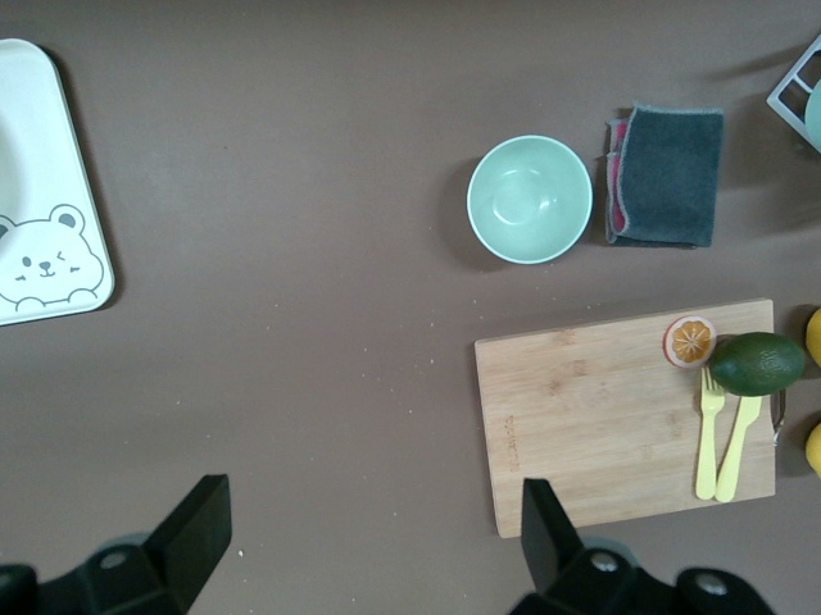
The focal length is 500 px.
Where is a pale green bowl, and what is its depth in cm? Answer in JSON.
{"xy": [530, 197], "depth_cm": 50.7}
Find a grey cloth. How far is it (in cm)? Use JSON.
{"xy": [667, 177], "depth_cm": 50.5}
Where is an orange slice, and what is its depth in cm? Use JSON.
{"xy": [692, 340], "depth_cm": 53.6}
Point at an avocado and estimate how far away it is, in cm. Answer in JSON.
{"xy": [757, 364], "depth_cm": 48.7}
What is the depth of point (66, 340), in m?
0.533
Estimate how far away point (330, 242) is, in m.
0.525
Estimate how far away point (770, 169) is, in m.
0.525
